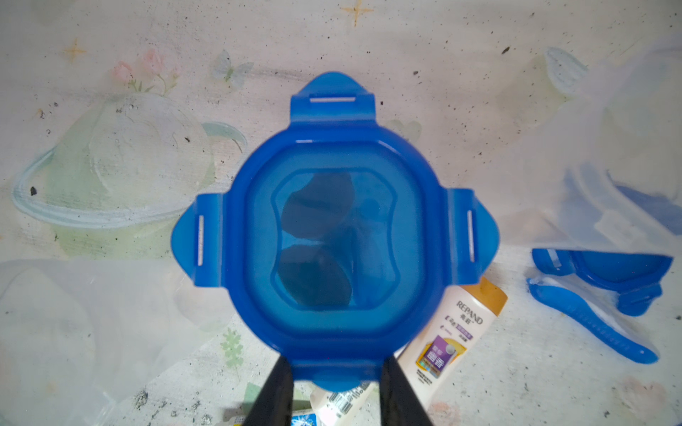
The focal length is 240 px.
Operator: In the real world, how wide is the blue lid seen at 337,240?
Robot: ~3.4 inches.
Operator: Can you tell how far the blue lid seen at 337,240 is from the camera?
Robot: ~3.5 inches.
